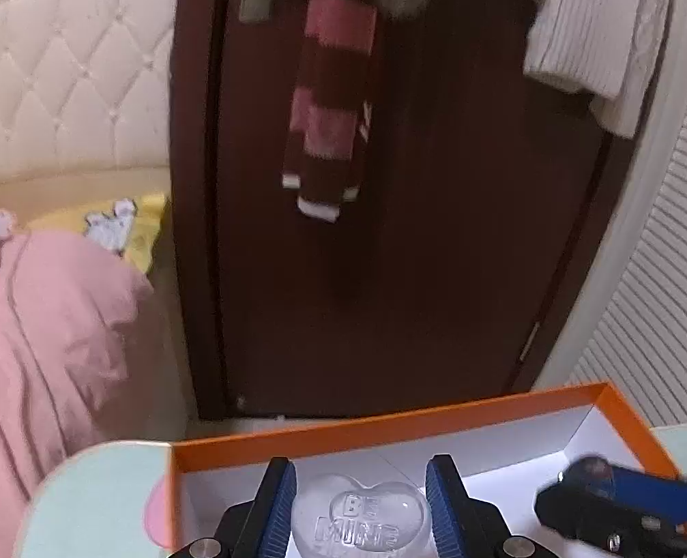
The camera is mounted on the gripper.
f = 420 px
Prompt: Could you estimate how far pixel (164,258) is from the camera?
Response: Roughly 65.1 centimeters from the viewpoint.

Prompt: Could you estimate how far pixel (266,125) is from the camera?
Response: Roughly 60.1 centimeters from the viewpoint.

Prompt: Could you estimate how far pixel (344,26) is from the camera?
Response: Roughly 46.6 centimeters from the viewpoint.

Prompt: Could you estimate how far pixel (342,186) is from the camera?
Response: Roughly 58.6 centimeters from the viewpoint.

